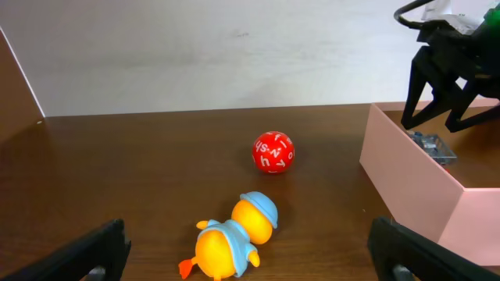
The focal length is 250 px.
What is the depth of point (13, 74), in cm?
58.6
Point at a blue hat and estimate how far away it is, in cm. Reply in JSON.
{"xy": [259, 200], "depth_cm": 28.7}
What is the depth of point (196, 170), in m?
0.42
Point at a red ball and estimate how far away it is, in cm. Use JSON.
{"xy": [273, 151], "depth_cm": 37.1}
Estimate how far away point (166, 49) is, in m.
0.58
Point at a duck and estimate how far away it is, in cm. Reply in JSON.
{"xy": [224, 248], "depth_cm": 23.9}
